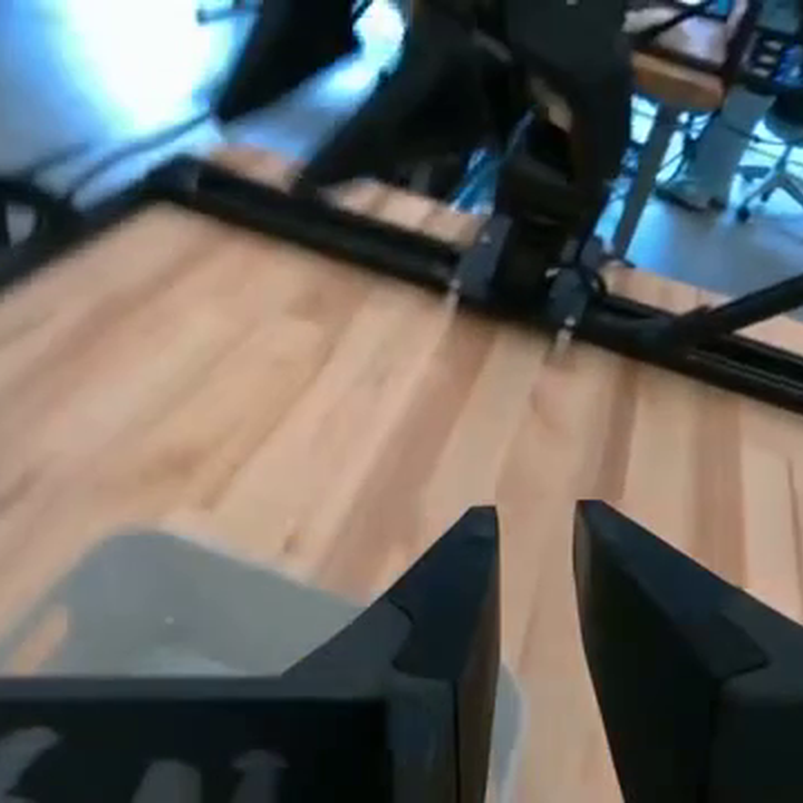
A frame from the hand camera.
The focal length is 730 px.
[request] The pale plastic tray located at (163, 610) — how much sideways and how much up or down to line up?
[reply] 6.0 in left, then 5.8 in down
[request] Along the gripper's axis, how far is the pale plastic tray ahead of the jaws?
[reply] about 7.4 in
